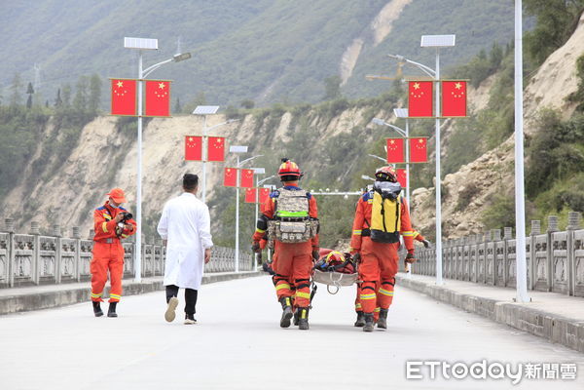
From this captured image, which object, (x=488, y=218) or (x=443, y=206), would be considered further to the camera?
(x=443, y=206)

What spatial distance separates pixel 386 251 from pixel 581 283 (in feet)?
24.5

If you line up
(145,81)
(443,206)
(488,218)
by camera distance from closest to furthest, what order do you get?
(145,81) → (488,218) → (443,206)

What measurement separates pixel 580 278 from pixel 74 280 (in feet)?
49.5

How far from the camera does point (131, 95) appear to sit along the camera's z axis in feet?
104

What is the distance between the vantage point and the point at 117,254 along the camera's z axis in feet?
54.9

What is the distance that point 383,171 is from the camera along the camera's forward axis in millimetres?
14766

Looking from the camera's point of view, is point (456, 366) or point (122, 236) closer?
point (456, 366)

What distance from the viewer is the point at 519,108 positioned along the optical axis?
63.0ft

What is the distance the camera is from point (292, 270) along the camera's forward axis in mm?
14492

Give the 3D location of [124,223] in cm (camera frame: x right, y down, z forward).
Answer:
(-263, 45, 1653)

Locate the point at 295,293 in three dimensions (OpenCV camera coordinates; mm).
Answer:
(47, 1350, 14391)

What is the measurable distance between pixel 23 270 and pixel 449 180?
5370 centimetres

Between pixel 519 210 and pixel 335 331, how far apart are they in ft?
19.0

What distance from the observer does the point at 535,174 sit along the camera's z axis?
59812mm

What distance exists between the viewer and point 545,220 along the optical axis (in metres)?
53.1

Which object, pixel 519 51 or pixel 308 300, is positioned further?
pixel 519 51

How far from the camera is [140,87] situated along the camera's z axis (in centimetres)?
3206

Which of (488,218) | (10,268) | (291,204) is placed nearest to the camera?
(291,204)

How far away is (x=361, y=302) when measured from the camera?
14.4 m

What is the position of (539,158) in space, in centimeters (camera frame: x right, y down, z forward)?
(1394, -205, 5928)

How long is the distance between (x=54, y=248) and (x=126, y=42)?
7.87 meters

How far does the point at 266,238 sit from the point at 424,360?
4.62 metres
